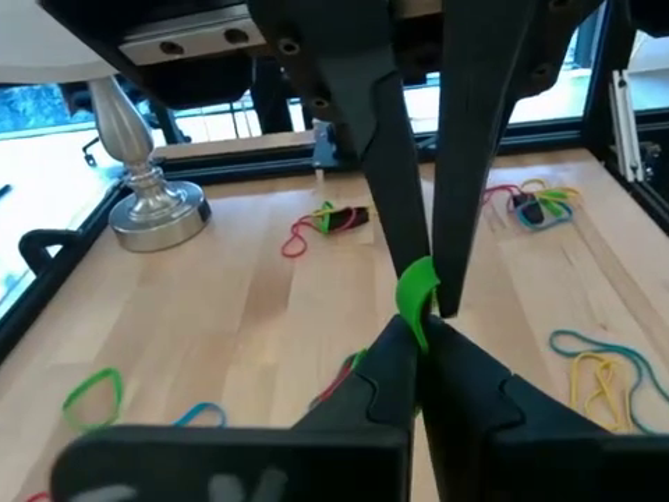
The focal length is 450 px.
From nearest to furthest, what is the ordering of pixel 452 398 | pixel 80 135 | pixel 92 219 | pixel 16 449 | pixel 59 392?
pixel 452 398
pixel 16 449
pixel 59 392
pixel 92 219
pixel 80 135

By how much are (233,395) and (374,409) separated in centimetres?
36.6

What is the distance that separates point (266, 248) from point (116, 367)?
21.1 cm

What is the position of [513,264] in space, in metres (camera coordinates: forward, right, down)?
(0.481, 0.195, 0.014)

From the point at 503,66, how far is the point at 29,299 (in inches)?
23.13

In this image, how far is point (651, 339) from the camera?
0.378 m

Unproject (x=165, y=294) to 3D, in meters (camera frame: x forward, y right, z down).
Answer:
(0.523, -0.192, 0.050)

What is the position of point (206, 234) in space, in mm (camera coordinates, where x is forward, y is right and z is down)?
(611, -169, -21)

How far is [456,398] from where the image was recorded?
0.226ft

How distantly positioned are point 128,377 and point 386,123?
41.8 cm

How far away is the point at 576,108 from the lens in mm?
704

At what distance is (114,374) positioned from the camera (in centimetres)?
43.9

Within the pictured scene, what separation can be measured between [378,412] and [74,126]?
407.6cm

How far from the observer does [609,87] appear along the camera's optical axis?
601 millimetres

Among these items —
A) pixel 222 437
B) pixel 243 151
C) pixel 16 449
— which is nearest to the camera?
pixel 222 437

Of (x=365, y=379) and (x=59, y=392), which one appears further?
(x=59, y=392)

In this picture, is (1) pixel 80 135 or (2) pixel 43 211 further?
(1) pixel 80 135

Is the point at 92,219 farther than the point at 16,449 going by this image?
Yes

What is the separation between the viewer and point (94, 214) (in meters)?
0.660

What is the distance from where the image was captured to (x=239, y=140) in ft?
2.778

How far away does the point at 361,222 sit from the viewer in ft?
1.911

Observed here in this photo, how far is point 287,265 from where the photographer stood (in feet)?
1.753

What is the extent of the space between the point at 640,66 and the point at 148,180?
365.5 centimetres
